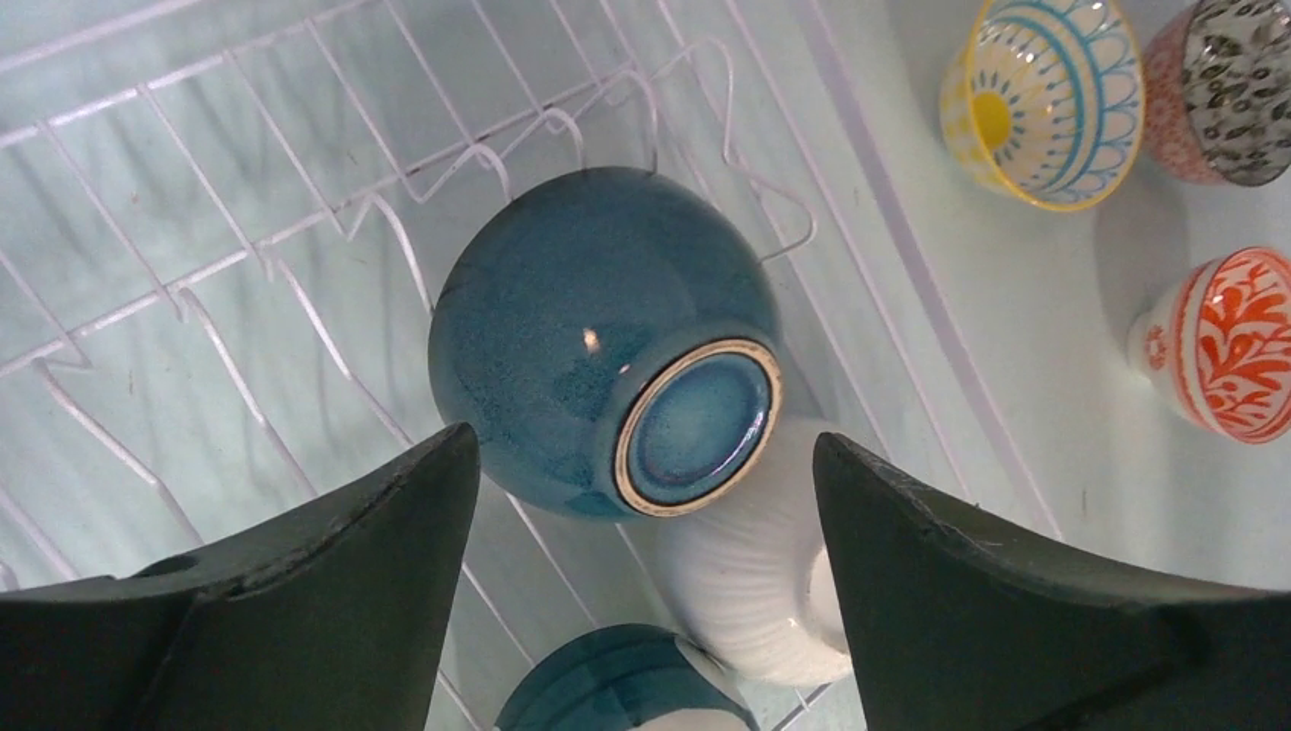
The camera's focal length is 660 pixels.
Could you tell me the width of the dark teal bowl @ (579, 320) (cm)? 10.7
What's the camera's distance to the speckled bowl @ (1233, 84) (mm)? 412
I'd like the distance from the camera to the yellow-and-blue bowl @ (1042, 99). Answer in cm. 37.0
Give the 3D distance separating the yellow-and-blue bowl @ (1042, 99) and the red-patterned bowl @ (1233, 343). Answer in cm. 21.1
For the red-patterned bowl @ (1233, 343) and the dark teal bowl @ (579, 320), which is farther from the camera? red-patterned bowl
